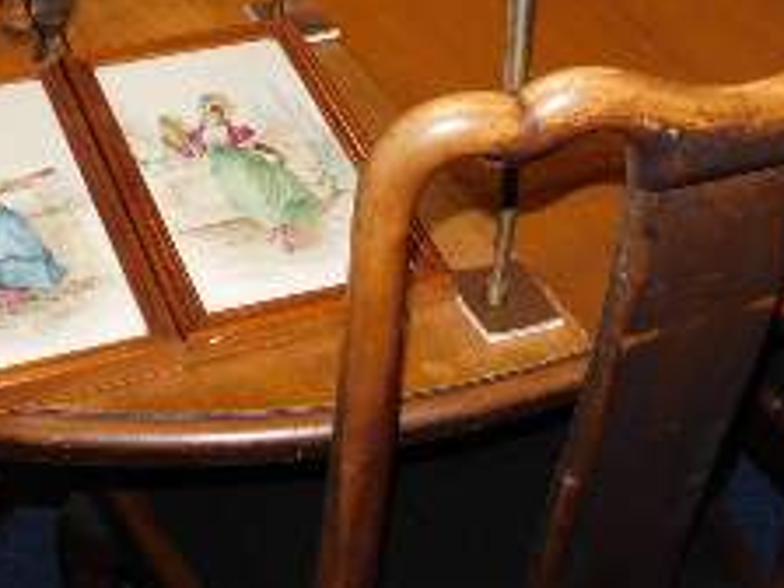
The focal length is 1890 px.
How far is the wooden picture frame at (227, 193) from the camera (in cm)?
132.9
